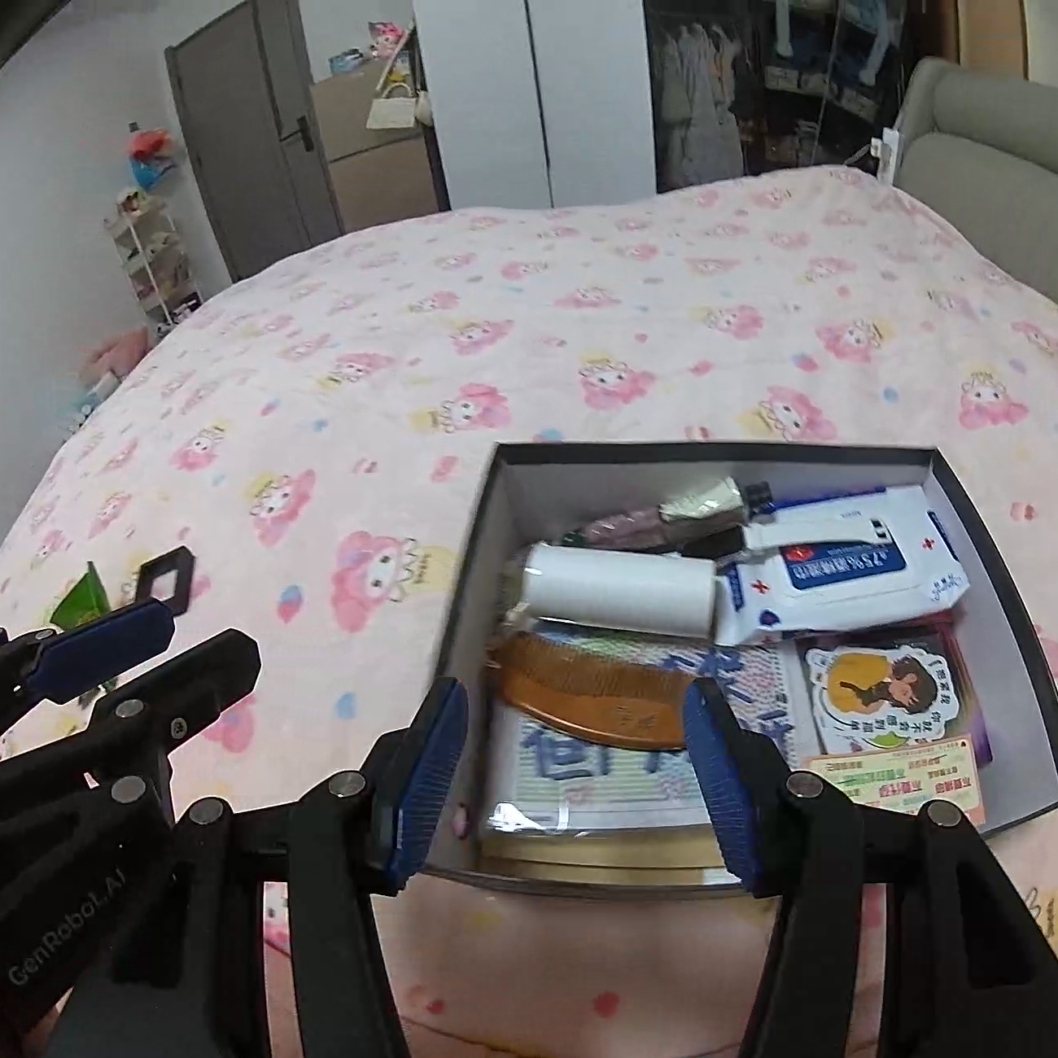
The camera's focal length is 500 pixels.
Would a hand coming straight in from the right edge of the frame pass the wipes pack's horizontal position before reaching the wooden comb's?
yes

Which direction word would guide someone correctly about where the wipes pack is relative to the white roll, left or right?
right

